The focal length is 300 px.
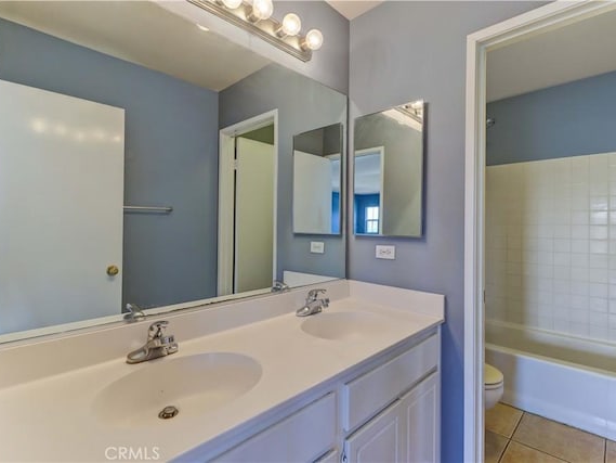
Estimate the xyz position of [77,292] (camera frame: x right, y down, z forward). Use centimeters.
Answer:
(-74, 19, 96)

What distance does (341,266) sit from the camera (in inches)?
70.8

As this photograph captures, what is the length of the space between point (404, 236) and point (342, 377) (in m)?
0.87

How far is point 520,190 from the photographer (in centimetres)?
262

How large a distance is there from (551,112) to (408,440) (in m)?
2.68

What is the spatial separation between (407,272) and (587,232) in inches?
69.8

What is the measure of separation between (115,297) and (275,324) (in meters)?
0.61

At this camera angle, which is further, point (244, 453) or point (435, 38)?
point (435, 38)

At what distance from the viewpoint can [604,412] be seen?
1.80 metres

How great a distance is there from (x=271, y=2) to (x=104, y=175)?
0.96m

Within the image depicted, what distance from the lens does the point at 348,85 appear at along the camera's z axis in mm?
1805

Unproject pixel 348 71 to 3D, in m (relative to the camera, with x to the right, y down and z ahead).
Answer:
(0.24, -0.95, 1.81)

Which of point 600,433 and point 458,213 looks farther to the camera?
point 600,433

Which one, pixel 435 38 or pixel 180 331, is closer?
pixel 180 331

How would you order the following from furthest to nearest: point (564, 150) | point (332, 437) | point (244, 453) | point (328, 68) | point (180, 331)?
point (564, 150)
point (328, 68)
point (180, 331)
point (332, 437)
point (244, 453)

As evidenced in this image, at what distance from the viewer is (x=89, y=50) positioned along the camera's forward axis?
100cm

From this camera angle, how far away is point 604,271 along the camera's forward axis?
2239mm

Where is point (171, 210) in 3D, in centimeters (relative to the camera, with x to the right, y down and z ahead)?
(-54, -8, 120)

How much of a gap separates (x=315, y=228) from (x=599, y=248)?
7.10ft

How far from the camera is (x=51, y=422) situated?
63 cm

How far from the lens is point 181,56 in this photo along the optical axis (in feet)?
3.90

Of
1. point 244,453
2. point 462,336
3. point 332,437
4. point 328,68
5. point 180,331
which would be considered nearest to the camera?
point 244,453

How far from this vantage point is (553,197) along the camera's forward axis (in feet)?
8.07
